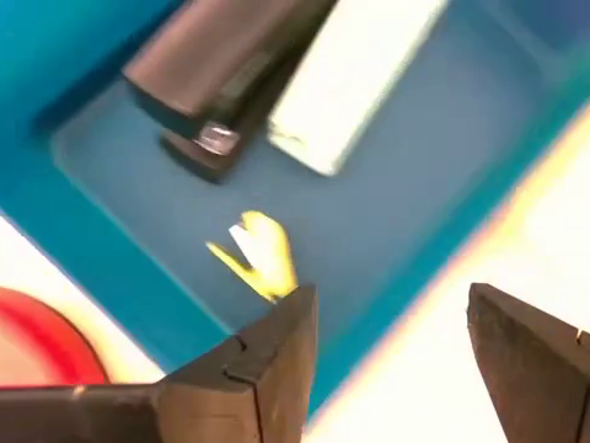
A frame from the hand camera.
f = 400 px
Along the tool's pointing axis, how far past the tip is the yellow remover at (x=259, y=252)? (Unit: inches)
3 inches
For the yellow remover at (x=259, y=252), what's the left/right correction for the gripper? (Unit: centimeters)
Left 5 centimeters
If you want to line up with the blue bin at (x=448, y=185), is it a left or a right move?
Right
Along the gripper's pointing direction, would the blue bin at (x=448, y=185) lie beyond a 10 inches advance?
No
